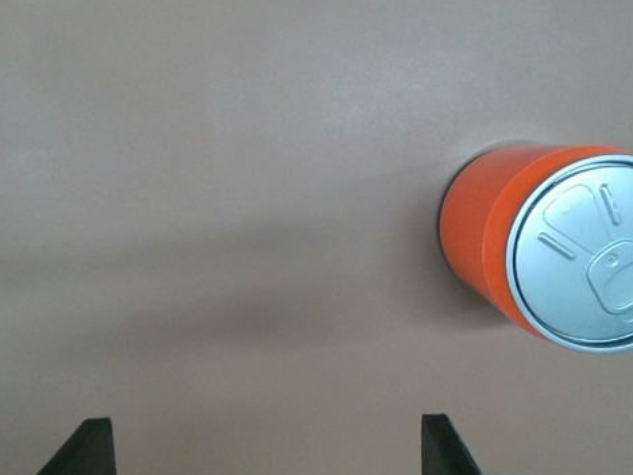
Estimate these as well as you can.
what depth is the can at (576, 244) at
42.9 cm.
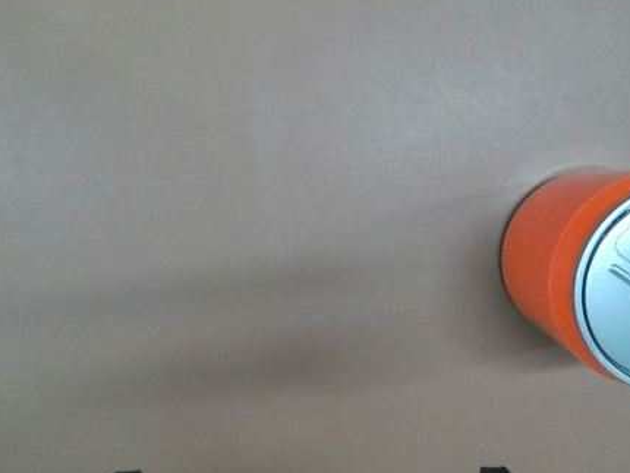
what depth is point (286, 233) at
63.9 cm.
